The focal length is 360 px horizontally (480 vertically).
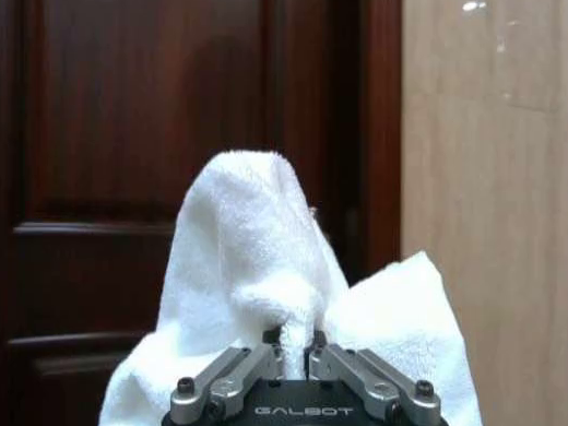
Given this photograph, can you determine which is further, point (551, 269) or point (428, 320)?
point (551, 269)

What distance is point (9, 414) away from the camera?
1.814 ft

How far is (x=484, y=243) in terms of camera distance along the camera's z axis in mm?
733

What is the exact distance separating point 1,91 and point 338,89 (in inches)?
22.81

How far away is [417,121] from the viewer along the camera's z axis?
68.7 centimetres

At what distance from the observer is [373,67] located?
639 millimetres

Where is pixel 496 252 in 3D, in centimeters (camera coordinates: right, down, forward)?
(43.5, 6.2, 74.3)

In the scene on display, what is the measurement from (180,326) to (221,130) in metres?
0.472

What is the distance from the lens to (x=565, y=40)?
812 millimetres

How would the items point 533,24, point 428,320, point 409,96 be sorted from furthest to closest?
point 533,24 > point 409,96 > point 428,320

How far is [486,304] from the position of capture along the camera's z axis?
2.407 ft

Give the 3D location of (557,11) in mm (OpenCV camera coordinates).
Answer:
(598, -331, 804)

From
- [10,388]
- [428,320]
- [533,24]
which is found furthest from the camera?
[533,24]

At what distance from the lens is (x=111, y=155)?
0.606m

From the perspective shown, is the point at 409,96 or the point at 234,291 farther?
the point at 409,96

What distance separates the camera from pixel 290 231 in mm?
220

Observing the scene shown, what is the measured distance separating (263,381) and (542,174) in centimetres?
86.0

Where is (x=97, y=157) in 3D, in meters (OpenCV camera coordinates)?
(-0.318, -0.070, 0.599)

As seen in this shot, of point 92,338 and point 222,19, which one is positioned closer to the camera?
point 92,338

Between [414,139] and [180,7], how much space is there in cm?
46.8

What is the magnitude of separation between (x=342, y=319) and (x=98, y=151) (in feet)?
1.751

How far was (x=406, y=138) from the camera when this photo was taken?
26.78 inches

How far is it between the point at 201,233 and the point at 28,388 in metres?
0.534
